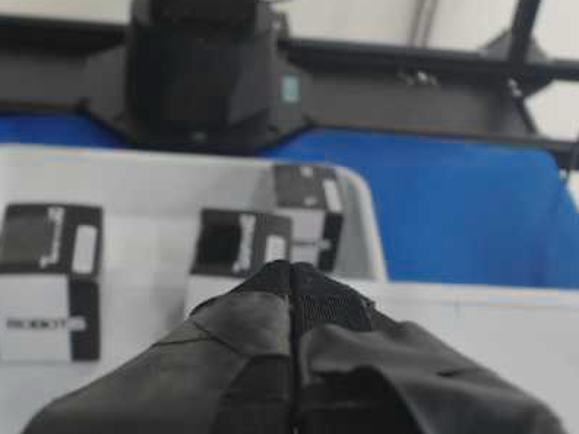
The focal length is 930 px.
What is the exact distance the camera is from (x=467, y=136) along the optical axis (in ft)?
2.678

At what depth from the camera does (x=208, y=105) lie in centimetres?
75.6

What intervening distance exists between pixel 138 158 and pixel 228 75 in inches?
4.62

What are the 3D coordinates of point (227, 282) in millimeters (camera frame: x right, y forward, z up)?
(-28, 425, -30)

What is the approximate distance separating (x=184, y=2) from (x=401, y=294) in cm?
33.9

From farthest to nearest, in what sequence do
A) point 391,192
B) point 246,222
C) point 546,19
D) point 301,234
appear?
point 546,19
point 391,192
point 301,234
point 246,222

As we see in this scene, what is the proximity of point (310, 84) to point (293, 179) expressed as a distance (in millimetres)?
221

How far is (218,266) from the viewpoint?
1.417 ft

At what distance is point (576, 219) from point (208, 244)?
0.390 metres

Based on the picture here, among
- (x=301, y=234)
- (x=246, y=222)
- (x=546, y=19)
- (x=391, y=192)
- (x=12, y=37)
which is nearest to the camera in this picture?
(x=246, y=222)

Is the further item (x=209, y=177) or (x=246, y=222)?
(x=209, y=177)

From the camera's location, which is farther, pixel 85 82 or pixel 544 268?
pixel 85 82

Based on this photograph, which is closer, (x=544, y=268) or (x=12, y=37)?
(x=544, y=268)

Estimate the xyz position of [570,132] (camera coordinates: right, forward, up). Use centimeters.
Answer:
(55.9, 184.6, 16.9)

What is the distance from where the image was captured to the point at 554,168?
2.599 ft

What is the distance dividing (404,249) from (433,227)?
4.1cm

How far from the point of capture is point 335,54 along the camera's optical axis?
0.924 meters

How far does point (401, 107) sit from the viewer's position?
2.835 feet

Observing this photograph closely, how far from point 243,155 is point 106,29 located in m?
0.243

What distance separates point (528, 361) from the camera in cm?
49.1

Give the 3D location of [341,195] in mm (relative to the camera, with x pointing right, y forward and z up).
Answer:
(36, 648, 15)

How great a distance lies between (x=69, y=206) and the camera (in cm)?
46.6

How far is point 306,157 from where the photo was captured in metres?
0.764
